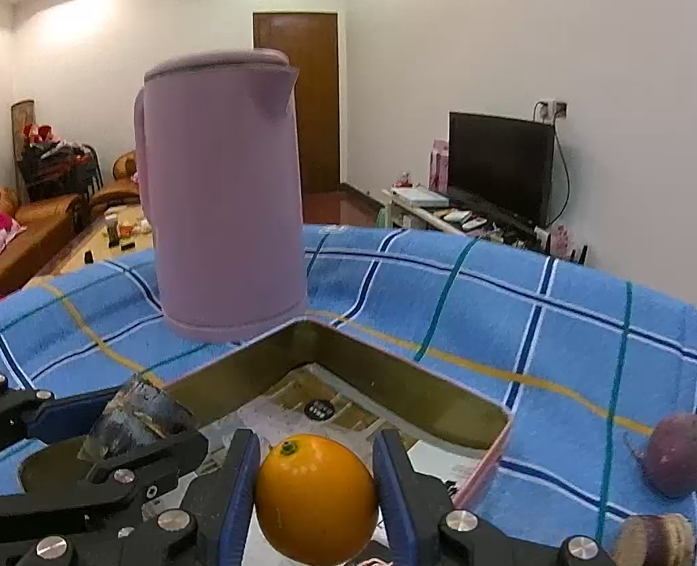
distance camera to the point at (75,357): 11.2 in
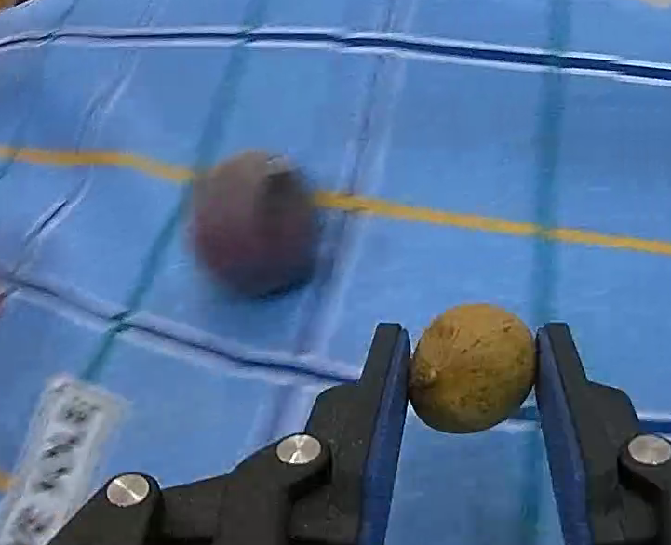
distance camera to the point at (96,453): 7.0 in
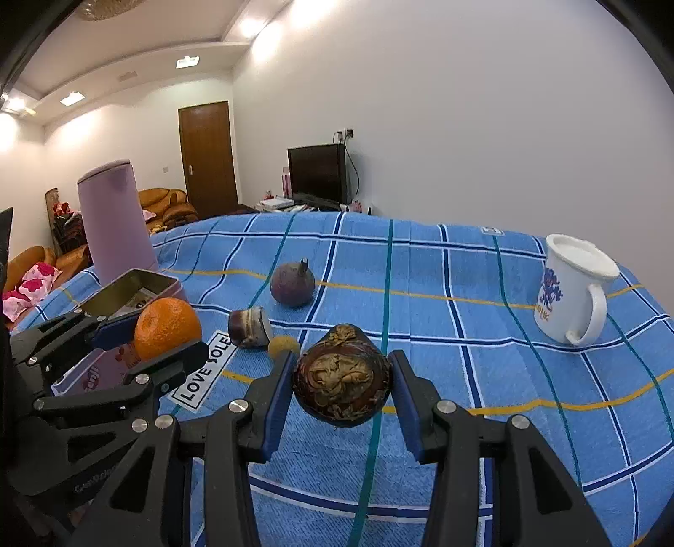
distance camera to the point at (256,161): 121.3 in
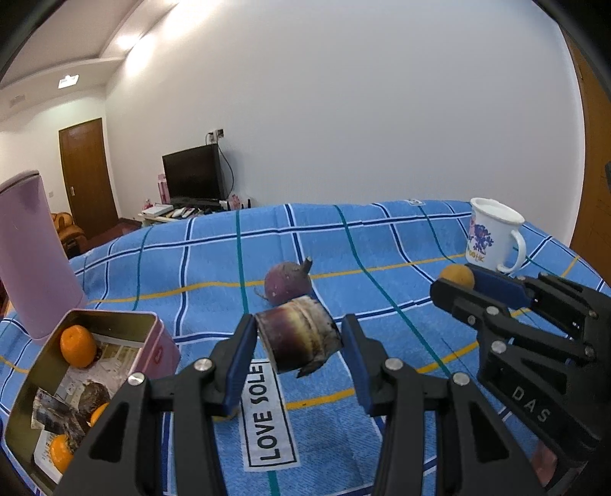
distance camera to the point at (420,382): 2.5 in
